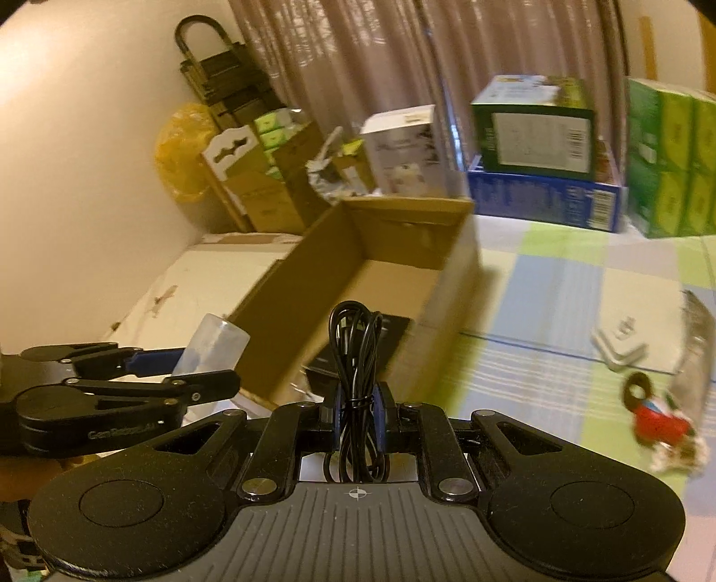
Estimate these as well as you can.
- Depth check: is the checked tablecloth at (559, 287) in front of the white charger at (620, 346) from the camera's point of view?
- no
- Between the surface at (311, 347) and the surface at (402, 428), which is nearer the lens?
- the surface at (402, 428)
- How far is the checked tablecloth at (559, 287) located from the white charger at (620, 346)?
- 139 millimeters
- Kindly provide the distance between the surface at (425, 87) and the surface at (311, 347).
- 1379 millimeters
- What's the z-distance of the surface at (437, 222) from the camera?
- 435 millimeters
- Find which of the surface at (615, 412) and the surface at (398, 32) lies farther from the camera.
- the surface at (398, 32)
